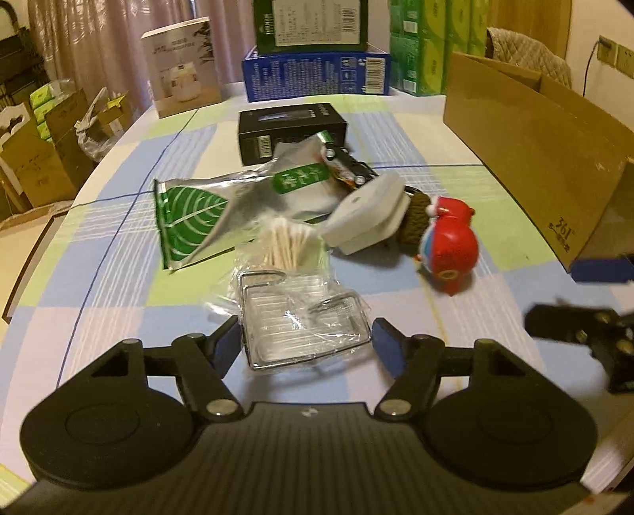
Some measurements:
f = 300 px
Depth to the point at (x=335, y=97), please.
About 50.3 centimeters.
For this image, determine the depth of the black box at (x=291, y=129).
About 32.2 centimeters.
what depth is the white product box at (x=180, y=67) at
About 44.3 centimeters.
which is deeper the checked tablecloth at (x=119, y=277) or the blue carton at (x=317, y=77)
The blue carton.
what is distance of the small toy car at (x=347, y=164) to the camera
About 26.4 centimeters.
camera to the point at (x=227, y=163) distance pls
About 35.4 centimeters.
